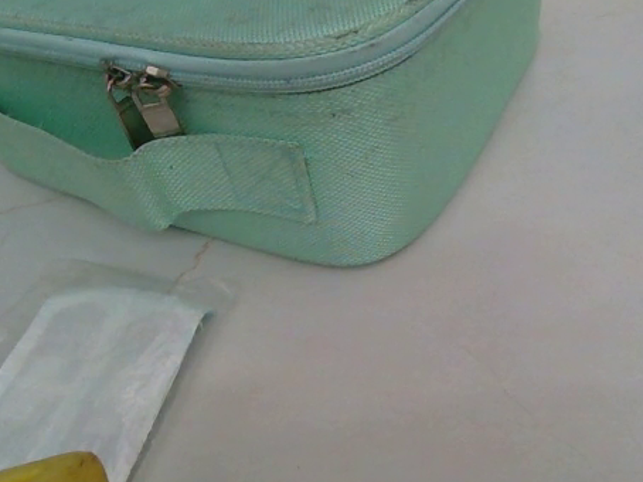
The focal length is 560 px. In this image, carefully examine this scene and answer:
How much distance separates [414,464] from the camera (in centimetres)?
15.6

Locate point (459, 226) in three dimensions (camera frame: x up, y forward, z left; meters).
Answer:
(0.006, 0.221, -0.056)

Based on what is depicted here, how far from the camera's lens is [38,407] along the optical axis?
18.9 centimetres

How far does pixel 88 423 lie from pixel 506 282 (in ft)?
0.486

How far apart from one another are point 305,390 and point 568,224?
0.393ft

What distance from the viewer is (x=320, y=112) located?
167 mm

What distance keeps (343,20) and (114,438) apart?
14.3 cm

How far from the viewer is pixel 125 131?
0.194 meters

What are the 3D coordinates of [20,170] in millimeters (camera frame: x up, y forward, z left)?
(35, 297, 151)

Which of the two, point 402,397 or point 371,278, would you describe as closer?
point 402,397

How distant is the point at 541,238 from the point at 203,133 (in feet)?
0.423

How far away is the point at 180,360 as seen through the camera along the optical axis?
7.61 inches

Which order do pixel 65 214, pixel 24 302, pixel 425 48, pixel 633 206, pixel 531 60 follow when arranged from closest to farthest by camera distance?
pixel 425 48 < pixel 633 206 < pixel 24 302 < pixel 65 214 < pixel 531 60

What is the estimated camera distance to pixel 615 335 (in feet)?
0.565

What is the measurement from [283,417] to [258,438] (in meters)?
0.010

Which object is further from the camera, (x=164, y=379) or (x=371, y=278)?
(x=371, y=278)

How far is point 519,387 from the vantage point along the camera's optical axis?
0.166 meters

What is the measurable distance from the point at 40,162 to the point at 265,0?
139mm

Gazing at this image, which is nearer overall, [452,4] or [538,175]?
[452,4]

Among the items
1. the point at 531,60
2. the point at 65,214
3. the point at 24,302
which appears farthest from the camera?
the point at 531,60

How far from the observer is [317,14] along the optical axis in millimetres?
166

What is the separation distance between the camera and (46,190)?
293mm

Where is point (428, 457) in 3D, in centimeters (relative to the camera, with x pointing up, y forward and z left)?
(-6.3, 15.7, -3.1)
